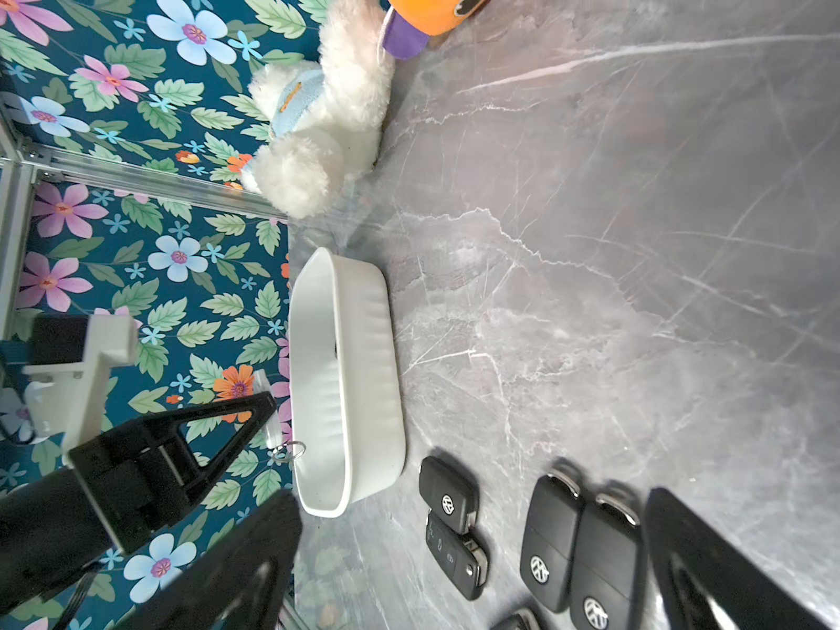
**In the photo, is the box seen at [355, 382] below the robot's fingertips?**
no

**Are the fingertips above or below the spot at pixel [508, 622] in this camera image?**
above

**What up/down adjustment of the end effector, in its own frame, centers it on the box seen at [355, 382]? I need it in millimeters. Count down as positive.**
106

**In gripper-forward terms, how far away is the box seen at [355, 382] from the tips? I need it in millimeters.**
188

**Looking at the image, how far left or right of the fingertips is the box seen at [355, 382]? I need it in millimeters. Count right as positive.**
-91

